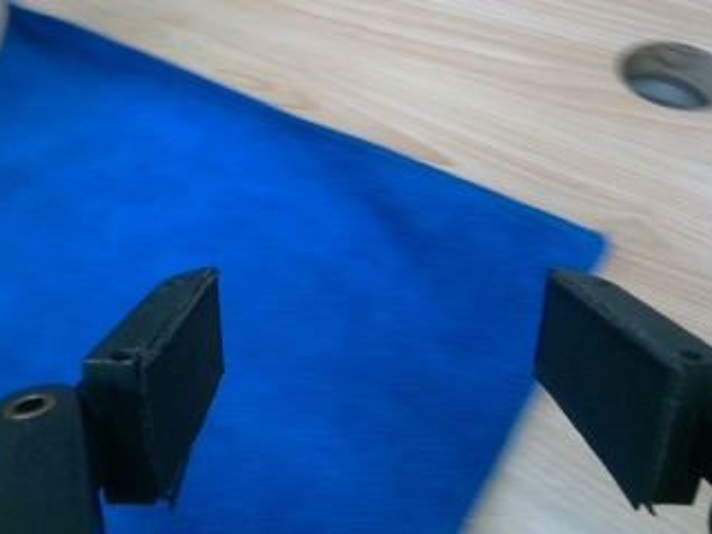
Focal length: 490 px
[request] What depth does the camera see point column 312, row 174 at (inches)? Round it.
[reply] Its depth is about 8 in.
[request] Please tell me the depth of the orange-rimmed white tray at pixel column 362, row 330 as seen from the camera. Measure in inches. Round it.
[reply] This image doesn't seem to have an orange-rimmed white tray in it.
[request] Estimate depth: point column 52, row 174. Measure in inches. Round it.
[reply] It's 8 in away.
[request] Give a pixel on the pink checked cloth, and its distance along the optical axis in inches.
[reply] I can't find the pink checked cloth in this picture.
